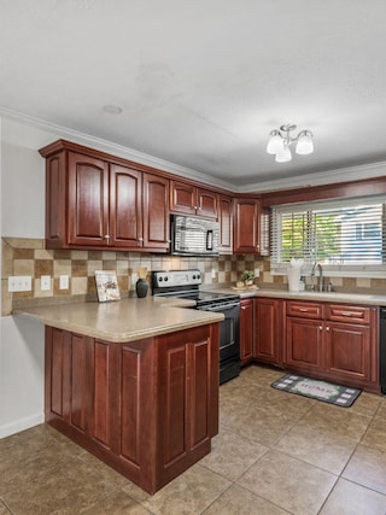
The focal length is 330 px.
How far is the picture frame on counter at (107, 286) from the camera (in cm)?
298.6
